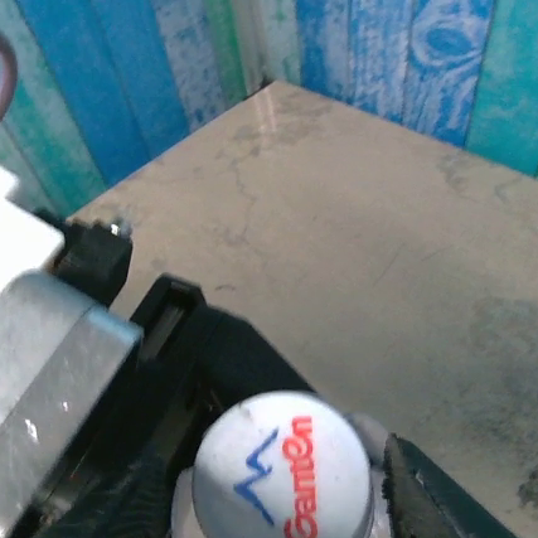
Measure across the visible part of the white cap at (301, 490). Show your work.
True size ≈ 3.0 cm
Edge pixels: (193, 490), (371, 490)
Size in pixels = 371 − 193 = 178 px
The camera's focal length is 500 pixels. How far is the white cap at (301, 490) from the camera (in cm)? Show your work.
Distance from the camera = focal length × true size / size in pixels = 500 × 3.0 / 178 = 8.4 cm
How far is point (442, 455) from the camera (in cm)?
38.9
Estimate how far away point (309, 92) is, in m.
0.742
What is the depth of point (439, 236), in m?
0.528
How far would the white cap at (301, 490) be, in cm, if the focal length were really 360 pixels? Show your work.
Distance from the camera = focal length × true size / size in pixels = 360 × 3.0 / 178 = 6.1 cm
